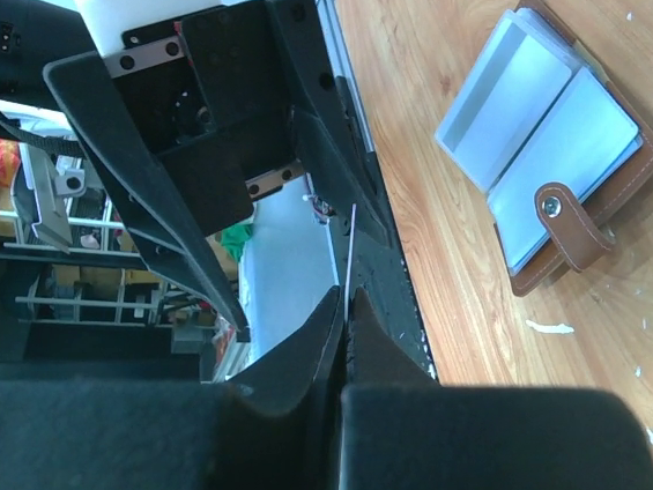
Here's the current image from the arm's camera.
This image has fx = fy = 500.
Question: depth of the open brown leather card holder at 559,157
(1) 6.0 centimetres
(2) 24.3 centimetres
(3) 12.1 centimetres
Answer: (2) 24.3 centimetres

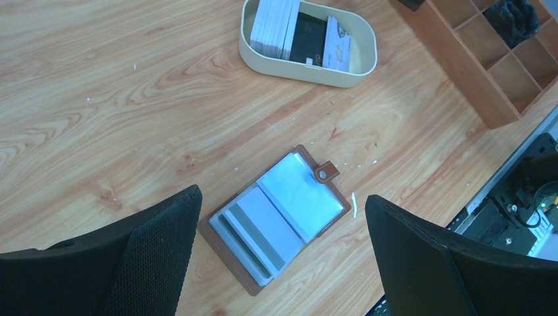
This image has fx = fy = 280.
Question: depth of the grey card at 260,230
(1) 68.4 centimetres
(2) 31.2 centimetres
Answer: (2) 31.2 centimetres

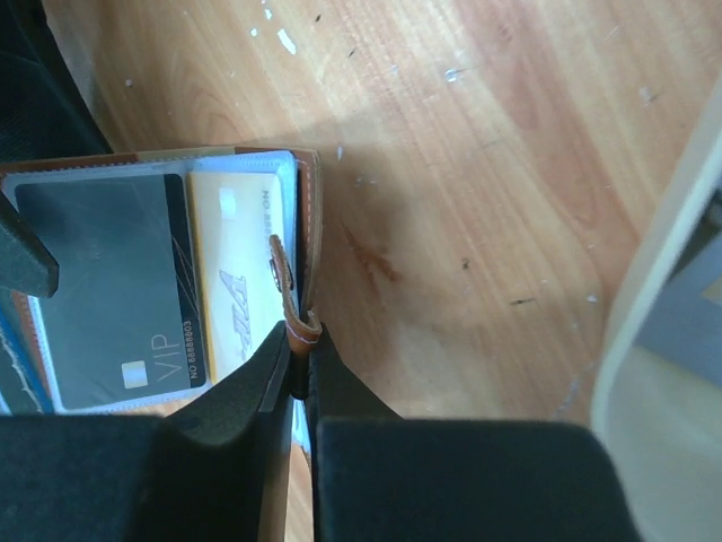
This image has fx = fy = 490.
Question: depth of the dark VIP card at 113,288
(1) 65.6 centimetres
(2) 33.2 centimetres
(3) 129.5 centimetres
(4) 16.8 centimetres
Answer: (4) 16.8 centimetres

